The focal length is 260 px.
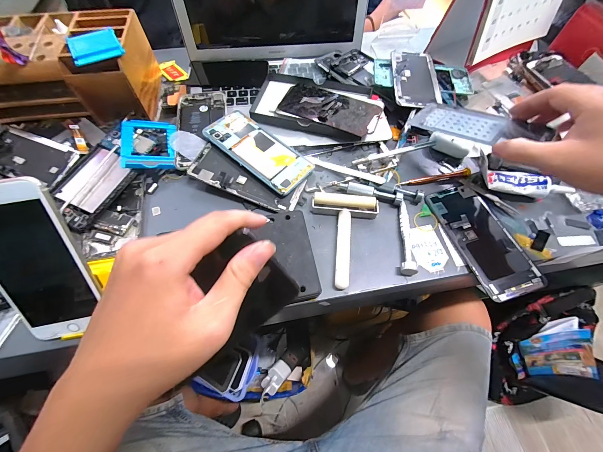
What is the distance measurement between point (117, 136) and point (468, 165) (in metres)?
0.513

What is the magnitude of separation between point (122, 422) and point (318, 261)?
0.706 feet

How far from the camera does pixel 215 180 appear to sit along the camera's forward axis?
0.346 m

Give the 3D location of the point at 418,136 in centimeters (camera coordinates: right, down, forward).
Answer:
(18.4, -14.1, 40.5)

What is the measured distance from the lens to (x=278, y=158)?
363 millimetres

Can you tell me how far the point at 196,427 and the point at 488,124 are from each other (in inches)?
24.80

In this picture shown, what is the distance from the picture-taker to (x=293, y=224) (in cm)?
32.0

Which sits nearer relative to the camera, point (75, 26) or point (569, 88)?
point (569, 88)

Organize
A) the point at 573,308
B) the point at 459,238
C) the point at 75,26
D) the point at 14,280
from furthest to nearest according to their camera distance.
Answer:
the point at 573,308
the point at 75,26
the point at 459,238
the point at 14,280

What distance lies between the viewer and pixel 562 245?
326mm

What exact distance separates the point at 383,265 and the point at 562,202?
27.1cm

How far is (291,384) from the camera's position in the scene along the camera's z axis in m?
0.707

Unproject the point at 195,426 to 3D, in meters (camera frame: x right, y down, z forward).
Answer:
(-0.177, 0.336, 0.437)

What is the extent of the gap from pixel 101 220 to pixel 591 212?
0.636 m

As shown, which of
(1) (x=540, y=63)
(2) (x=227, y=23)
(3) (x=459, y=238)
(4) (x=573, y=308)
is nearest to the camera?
(3) (x=459, y=238)

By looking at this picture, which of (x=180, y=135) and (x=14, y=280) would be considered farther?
(x=180, y=135)

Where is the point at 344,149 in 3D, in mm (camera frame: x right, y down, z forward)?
(66, -117, 395)

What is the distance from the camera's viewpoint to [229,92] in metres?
0.440

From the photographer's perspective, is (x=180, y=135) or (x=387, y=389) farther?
(x=387, y=389)

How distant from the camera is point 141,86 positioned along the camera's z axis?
39.4 centimetres

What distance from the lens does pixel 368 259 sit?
317 millimetres

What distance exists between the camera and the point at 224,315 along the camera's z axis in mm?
165

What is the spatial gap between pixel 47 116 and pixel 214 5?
0.591 metres
